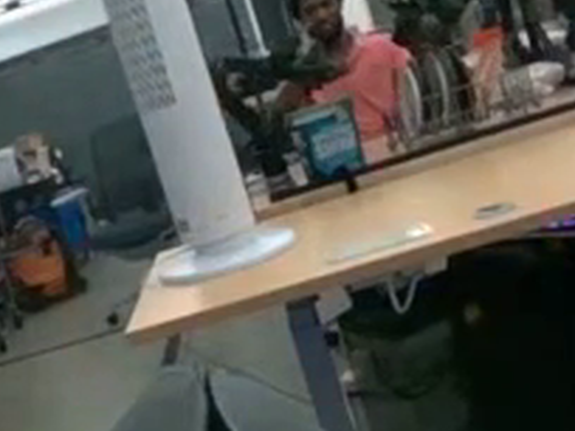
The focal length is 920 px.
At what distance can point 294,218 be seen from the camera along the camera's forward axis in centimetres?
209.6

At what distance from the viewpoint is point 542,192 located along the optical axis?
5.454 feet

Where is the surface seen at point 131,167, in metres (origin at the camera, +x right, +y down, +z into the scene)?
(-0.797, -0.242, 4.563)

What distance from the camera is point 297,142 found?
2349 millimetres

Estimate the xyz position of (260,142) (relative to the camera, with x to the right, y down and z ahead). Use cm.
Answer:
(-8.4, -20.1, 256.1)

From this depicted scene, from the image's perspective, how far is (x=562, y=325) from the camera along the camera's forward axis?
2.18 m

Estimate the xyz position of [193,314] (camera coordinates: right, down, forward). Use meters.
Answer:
(-0.160, 0.164, 1.511)

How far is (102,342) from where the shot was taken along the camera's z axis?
173.72 inches

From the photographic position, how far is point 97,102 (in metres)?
4.88

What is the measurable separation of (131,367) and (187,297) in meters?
2.35

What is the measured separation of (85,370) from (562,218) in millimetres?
2891

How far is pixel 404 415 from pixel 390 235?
25.52 inches

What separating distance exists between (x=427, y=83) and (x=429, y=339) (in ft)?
2.50

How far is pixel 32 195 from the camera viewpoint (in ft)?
16.14

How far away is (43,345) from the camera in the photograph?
4.61m

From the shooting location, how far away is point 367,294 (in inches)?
83.71

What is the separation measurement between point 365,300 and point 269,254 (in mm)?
450
